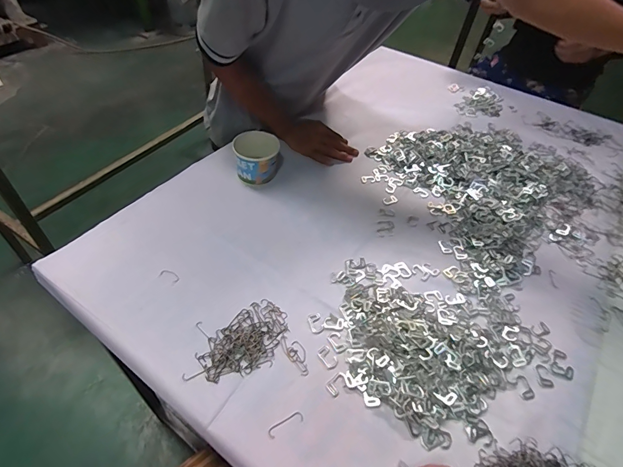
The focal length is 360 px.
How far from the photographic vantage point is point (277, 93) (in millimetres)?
790

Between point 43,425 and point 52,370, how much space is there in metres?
0.17

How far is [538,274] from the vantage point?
64.7cm

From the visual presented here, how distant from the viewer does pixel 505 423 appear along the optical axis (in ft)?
1.57

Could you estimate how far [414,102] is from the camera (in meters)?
1.02

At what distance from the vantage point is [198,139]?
1.63 m

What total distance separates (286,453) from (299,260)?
293mm

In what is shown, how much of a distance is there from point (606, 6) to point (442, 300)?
0.53 metres

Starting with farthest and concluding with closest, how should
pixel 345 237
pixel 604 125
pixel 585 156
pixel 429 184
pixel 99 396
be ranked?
pixel 99 396 → pixel 604 125 → pixel 585 156 → pixel 429 184 → pixel 345 237

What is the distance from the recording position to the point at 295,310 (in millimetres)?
557

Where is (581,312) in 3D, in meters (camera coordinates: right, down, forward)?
(0.429, 0.127, 0.604)

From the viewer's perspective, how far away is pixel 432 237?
688 millimetres

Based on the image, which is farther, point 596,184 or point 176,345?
point 596,184

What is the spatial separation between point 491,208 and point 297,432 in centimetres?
54.0

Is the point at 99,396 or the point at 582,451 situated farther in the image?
the point at 99,396

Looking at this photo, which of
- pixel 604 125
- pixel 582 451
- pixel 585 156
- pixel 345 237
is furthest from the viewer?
pixel 604 125

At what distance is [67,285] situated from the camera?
549 mm

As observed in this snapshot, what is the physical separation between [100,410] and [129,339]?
85.5 centimetres

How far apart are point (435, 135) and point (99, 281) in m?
0.76

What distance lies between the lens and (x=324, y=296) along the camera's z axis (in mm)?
578

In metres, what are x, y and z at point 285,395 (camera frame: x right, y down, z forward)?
(-0.035, 0.212, 0.472)

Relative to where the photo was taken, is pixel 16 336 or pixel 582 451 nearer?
pixel 582 451

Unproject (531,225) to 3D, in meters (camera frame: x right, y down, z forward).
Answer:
(0.417, -0.015, 0.715)
